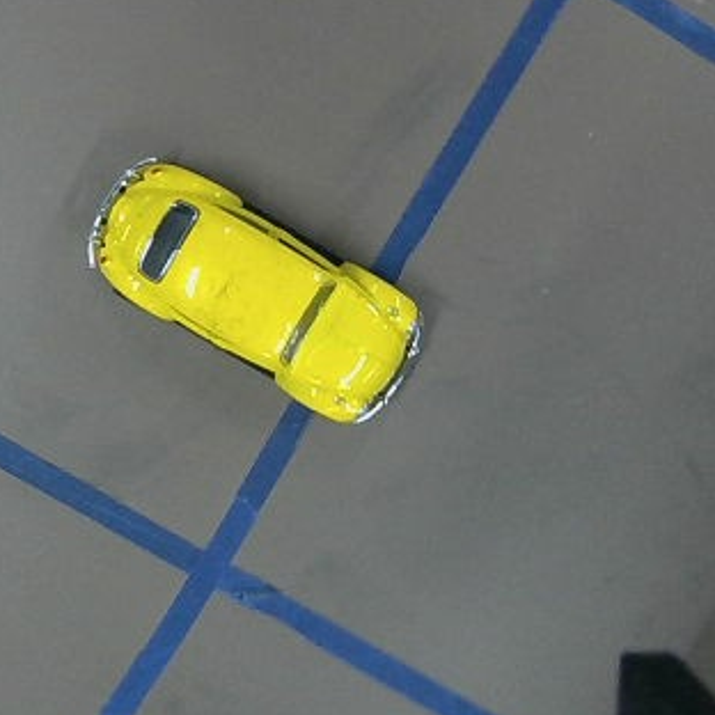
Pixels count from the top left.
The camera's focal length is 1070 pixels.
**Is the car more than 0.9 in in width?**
Yes.

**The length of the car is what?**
close to 4.4 in

